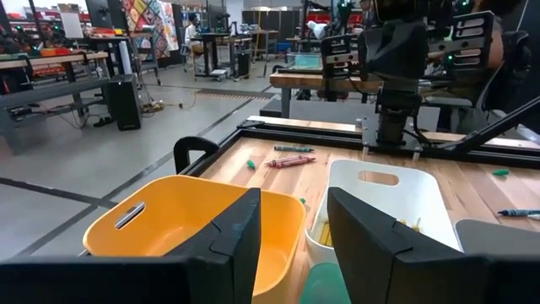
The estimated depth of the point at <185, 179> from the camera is 362 mm.
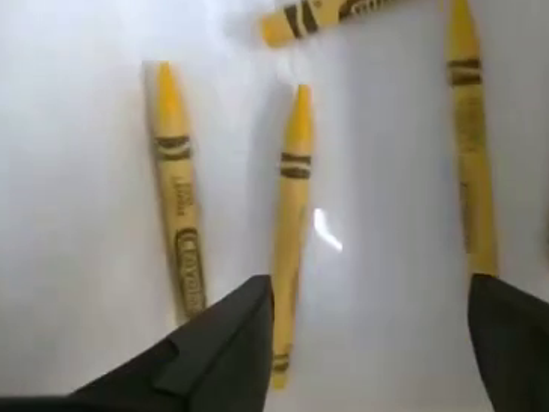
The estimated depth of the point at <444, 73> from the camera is 127 mm.
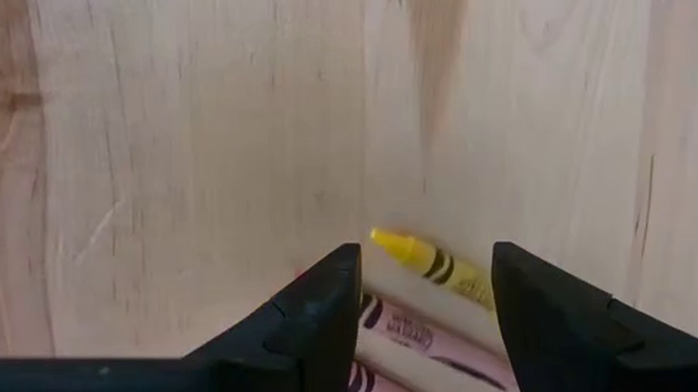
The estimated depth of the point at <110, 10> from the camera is 107 mm.
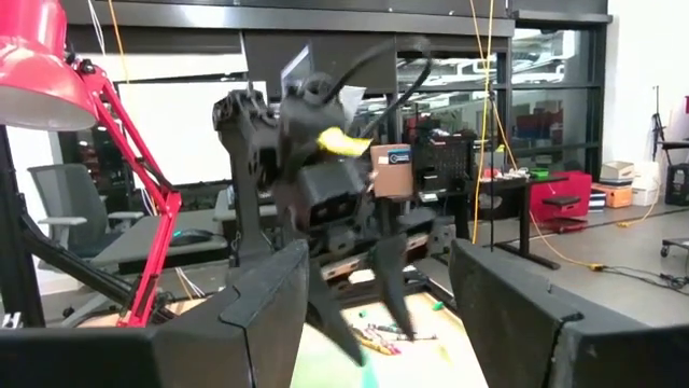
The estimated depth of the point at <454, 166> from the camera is 2448 mm.
